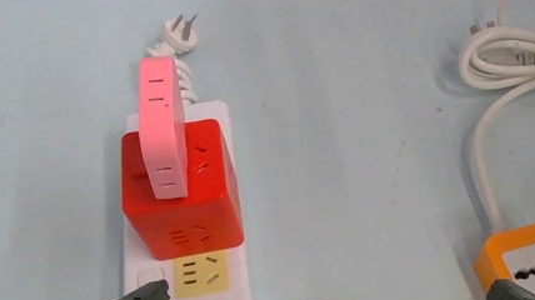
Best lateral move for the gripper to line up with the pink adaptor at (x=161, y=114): left.
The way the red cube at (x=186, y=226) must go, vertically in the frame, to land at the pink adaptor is up.
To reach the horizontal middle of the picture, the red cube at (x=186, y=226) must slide right.
